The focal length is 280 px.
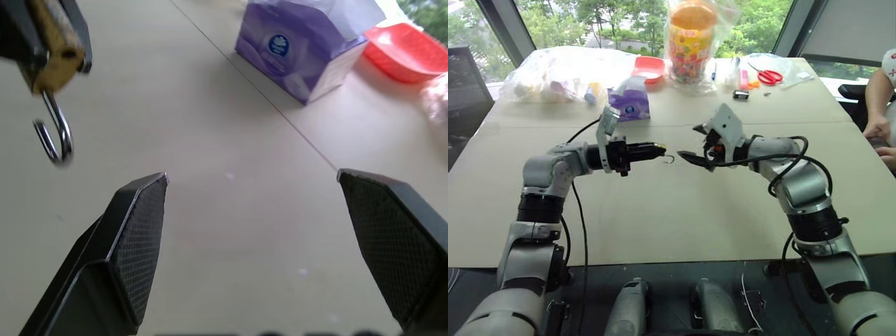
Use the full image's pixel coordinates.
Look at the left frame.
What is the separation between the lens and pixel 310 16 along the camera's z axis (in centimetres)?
27.6

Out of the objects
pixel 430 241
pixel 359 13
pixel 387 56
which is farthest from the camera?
pixel 387 56

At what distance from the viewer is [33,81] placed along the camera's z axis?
0.334 ft

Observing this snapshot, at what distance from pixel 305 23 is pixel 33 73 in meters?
0.258

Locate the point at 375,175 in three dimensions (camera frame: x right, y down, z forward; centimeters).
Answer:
(4.7, 0.2, 8.4)

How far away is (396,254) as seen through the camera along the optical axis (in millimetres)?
67

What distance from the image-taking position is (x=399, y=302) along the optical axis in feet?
0.217

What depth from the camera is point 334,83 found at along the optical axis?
1.078 ft

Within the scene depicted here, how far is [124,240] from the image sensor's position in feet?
0.202

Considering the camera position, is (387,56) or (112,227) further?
(387,56)

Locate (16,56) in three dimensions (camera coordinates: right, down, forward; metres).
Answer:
(-0.073, -0.040, 0.097)

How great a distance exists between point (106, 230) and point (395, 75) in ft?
1.449

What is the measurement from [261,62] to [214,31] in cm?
8.9

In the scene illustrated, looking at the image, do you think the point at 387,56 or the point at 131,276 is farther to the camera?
the point at 387,56

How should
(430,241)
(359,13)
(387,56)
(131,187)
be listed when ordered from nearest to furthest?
(430,241)
(131,187)
(359,13)
(387,56)

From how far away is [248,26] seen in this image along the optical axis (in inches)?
12.23

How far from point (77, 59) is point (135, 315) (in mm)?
92

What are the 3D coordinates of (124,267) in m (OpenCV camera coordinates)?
(-0.021, 0.022, 0.061)

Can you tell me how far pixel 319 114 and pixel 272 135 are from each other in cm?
7.5

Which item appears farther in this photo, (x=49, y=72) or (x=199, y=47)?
(x=199, y=47)

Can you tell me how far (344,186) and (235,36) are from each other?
32.4 centimetres

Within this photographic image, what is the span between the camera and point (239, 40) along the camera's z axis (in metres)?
0.329

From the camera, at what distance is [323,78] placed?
0.289 meters
